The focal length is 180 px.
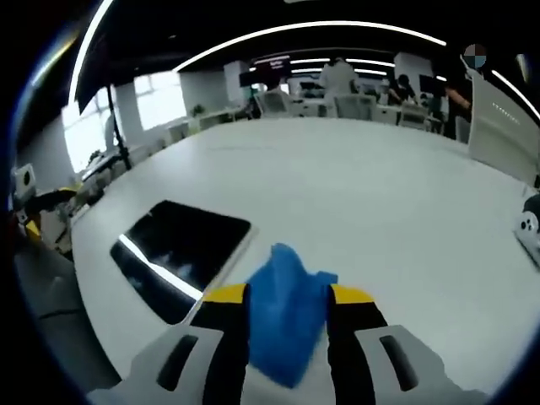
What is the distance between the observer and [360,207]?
0.767 ft

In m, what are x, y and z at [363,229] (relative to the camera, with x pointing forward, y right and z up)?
(0.199, 0.102, -0.027)

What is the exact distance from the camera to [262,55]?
4.336 m

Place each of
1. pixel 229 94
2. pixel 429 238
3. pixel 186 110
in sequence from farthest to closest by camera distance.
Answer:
pixel 229 94, pixel 186 110, pixel 429 238

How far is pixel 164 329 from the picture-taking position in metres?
0.113

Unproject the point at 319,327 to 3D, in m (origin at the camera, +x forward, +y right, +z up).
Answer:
(0.107, 0.030, -0.089)

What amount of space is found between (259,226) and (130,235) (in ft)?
0.758

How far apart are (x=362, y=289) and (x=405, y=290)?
0.151ft

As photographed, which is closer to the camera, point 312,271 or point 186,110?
point 312,271

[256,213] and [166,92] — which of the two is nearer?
[256,213]

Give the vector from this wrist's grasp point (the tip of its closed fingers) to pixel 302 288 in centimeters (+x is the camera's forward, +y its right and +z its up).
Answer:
(0.2, 0.7, -0.9)

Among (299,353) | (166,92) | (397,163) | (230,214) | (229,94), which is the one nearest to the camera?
(299,353)

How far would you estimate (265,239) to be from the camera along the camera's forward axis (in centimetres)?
20.5

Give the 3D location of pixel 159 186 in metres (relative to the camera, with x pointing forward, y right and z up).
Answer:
(0.383, -0.310, 0.054)

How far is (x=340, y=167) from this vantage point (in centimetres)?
34.2

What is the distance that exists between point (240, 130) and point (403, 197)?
78.7 centimetres

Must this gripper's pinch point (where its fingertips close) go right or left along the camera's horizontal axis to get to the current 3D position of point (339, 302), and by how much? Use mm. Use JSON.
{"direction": "right", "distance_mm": 22}

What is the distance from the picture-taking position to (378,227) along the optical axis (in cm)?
19.8

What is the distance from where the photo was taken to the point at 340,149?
0.434 meters

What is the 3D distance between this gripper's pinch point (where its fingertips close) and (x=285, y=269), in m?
0.015

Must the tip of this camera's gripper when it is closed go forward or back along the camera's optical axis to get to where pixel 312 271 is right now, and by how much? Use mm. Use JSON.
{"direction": "forward", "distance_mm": 35}

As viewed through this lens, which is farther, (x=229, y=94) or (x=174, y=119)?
(x=229, y=94)

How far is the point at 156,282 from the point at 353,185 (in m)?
0.319

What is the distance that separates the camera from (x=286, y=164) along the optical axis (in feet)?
1.249

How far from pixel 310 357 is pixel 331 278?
6.8cm

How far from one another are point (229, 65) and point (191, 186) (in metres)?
6.633

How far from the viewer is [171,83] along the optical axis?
11.609ft
